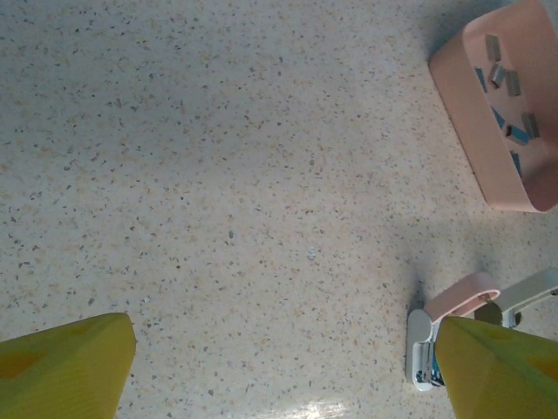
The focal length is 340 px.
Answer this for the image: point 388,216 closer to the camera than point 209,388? no
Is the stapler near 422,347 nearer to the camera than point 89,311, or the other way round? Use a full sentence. In the comparison between point 89,311 and the stapler near 422,347, the closer to the camera is point 89,311.
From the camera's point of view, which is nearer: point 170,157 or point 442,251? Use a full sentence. Comparing point 170,157 and point 442,251, the smaller distance from the camera belongs to point 170,157.
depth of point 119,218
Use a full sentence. The distance from the camera to point 119,218 is 21.3 centimetres.
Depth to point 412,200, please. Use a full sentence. The scene depth at point 412,200 is 30.0 centimetres.
